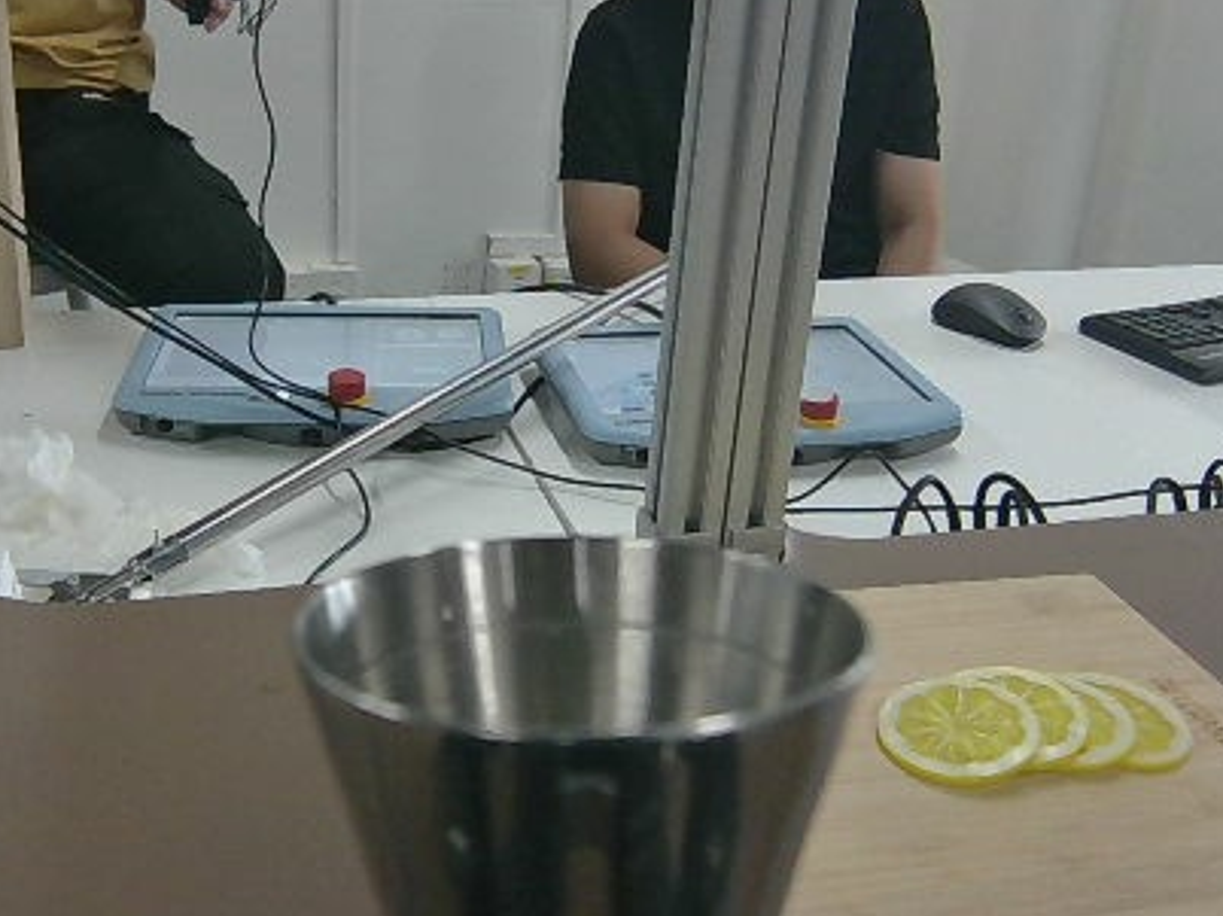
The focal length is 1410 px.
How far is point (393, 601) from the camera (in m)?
0.300
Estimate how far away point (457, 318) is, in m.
1.224
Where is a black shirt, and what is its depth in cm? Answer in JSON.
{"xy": [634, 44], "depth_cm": 167.4}
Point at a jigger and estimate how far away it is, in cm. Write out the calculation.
Position in the image: (527, 826)
Edge pixels: (351, 812), (810, 812)
Apparent size = 810 - 351 = 459 px
Physical size ≈ 8.1 cm
Depth = focal length · physical size / apparent size = 1410 · 8.1 / 459 = 24.9 cm
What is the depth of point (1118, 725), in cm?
53.8
